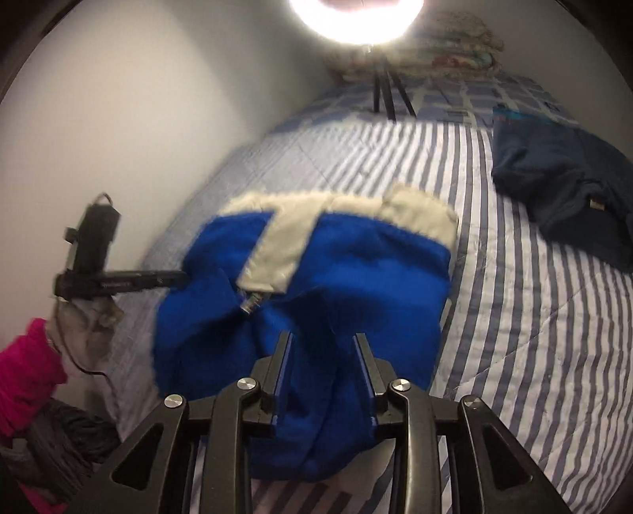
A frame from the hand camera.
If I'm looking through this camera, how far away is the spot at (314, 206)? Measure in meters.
0.253 meters.

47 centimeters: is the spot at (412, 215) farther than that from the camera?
No.

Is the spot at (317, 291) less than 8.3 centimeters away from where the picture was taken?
No.

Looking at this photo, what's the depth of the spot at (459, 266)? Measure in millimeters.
214 millimeters.

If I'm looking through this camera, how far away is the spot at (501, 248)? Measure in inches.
8.1 inches.

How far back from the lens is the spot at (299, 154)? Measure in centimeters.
48.6 centimeters.

